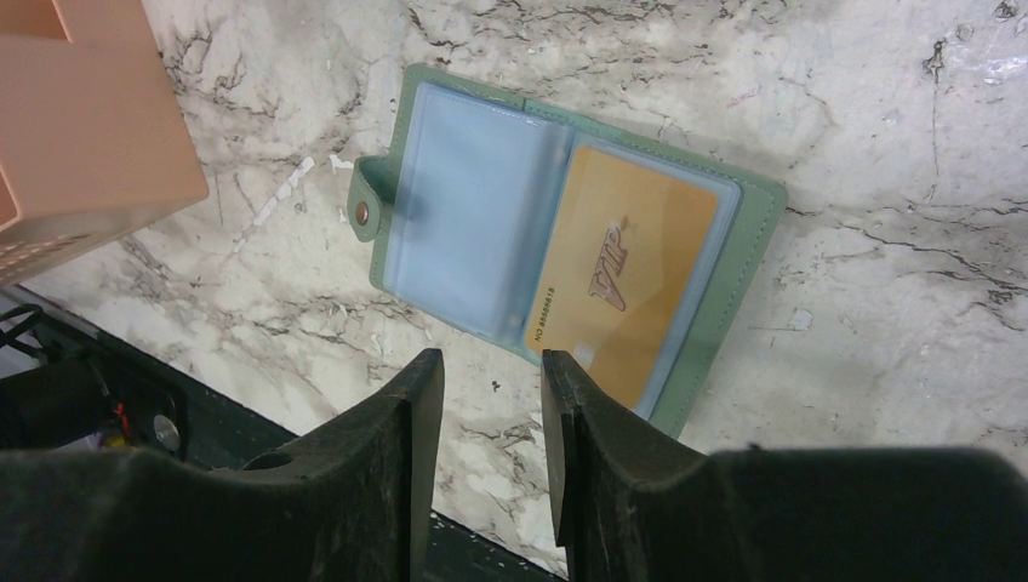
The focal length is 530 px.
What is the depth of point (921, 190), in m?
0.155
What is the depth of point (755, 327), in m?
0.187
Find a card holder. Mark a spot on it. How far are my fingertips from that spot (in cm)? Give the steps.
Where the fingertips would meet: pixel (493, 359), depth ≈ 14.9 cm
Card holder: pixel (477, 205), depth ≈ 21.3 cm
Forward = object depth - fingertip depth = 21.3 - 14.9 = 6.4 cm
Right of the fingertips ≈ -1.0 cm
Down from the fingertips ≈ -5.4 cm
Straight-line distance = sqrt(forward^2 + right^2 + down^2) = sqrt(6.4^2 + (-1.0)^2 + (-5.4)^2) = 8.4 cm
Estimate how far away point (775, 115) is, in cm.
16.7
